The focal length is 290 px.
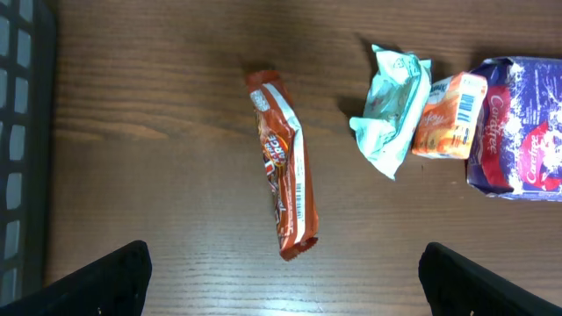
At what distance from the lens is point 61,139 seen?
0.866 feet

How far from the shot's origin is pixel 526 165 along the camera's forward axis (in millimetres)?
243

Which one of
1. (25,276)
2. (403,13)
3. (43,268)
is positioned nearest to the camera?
(25,276)

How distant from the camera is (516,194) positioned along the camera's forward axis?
247 millimetres

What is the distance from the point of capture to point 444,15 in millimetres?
304

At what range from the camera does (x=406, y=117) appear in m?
0.247

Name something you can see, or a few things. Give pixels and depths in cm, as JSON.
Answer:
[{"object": "teal packet", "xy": [392, 111], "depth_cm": 25.7}, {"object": "snack bar", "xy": [283, 175], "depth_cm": 25.3}]

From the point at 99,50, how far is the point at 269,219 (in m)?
0.230

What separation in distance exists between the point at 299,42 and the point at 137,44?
0.158 m

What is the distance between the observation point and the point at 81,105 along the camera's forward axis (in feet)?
0.875

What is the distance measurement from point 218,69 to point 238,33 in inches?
1.64

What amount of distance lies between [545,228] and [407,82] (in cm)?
23.3

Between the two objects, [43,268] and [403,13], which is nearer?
[43,268]

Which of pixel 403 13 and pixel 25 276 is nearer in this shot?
pixel 25 276

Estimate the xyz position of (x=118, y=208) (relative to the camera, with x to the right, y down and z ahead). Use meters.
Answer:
(-0.156, 0.047, 0.267)

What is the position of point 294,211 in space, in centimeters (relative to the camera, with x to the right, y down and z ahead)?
(1.0, 4.6, 24.7)

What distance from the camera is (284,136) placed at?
25.5 centimetres

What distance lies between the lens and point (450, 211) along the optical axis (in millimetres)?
298
